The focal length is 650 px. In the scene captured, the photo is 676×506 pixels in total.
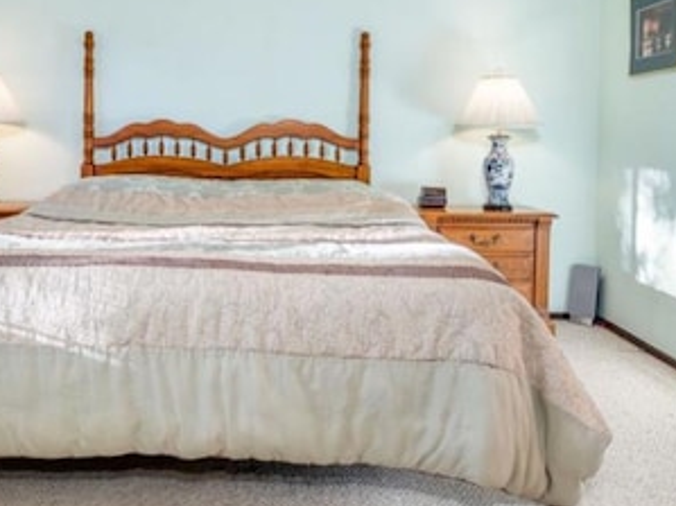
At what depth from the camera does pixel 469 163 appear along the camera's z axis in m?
3.83

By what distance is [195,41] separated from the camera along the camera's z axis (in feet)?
11.6

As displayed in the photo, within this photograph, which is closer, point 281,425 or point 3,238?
point 281,425

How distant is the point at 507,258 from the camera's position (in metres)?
3.43

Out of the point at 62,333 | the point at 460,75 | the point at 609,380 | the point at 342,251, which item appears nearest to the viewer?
the point at 62,333

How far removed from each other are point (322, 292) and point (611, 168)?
2.52 m

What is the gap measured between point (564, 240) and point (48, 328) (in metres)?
3.04

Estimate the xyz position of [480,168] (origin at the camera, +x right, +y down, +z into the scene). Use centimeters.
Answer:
(81, -52, 383)

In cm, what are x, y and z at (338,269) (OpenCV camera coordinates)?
(-1, 4, 195)

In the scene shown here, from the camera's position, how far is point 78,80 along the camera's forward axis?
3.52 meters

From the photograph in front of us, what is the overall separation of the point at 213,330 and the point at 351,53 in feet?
7.70

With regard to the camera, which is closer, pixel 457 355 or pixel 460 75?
pixel 457 355

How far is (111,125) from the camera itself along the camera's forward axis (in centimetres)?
359

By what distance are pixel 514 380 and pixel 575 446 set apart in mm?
247

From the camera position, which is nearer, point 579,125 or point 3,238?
point 3,238

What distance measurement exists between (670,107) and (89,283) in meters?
2.79

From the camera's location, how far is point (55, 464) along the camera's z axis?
2.12 m

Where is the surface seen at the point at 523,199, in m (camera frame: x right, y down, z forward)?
(1.06, -0.34, 3.89)

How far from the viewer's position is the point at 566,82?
3.80 m

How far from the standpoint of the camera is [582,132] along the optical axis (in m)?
3.86

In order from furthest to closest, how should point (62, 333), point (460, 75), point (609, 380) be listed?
point (460, 75)
point (609, 380)
point (62, 333)

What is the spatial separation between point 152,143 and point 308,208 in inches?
48.5

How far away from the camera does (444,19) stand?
12.0 feet
